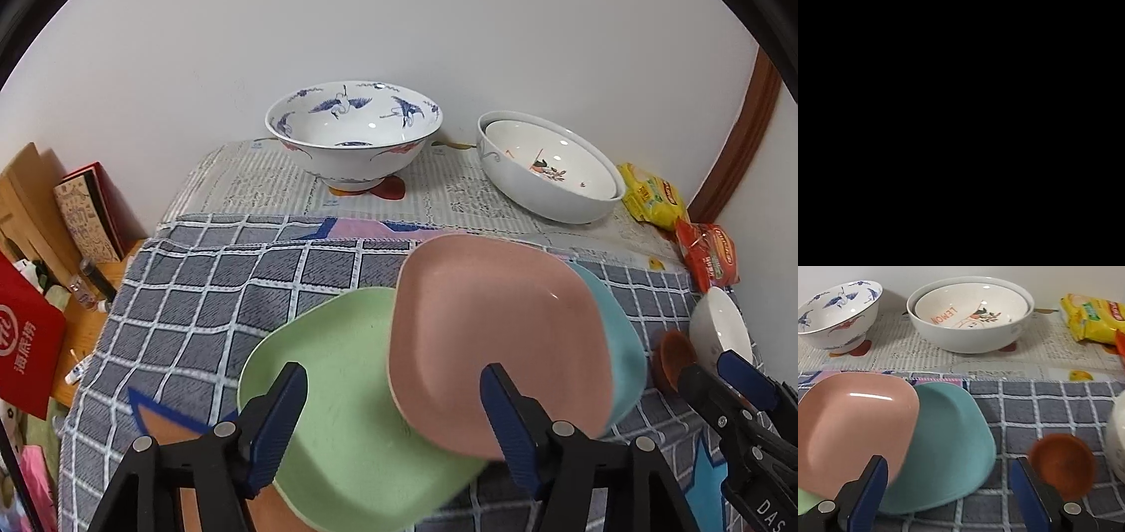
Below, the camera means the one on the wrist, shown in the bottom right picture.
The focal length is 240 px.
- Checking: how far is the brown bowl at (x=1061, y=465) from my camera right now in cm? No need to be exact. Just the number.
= 22
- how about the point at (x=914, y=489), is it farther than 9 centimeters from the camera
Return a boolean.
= true
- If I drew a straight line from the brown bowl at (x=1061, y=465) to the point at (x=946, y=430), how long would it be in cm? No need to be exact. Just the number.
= 13
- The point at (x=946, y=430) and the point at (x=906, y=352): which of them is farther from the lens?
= point at (x=906, y=352)
